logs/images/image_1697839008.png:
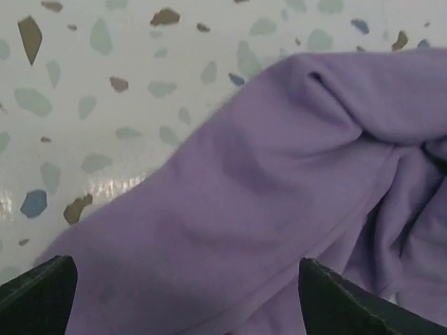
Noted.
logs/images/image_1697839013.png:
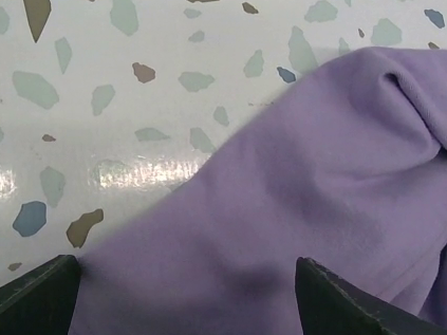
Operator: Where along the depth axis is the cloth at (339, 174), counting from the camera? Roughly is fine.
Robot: 18 centimeters, roughly.
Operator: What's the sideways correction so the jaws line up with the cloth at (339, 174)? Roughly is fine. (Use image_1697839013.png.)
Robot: Roughly 7 centimeters right.
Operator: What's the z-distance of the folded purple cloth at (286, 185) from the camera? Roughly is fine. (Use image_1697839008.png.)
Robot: That's 22 centimeters.
